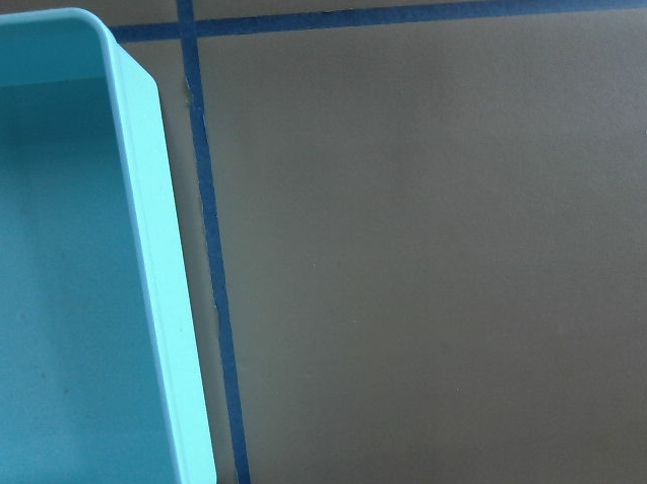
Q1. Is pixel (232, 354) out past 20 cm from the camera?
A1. Yes.

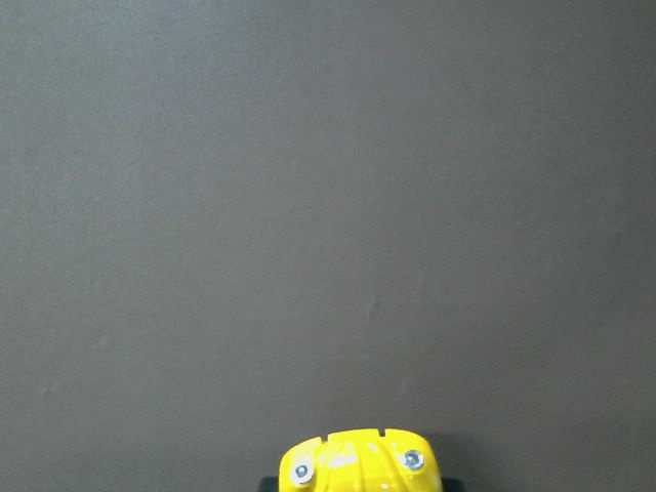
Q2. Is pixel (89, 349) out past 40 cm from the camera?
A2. No.

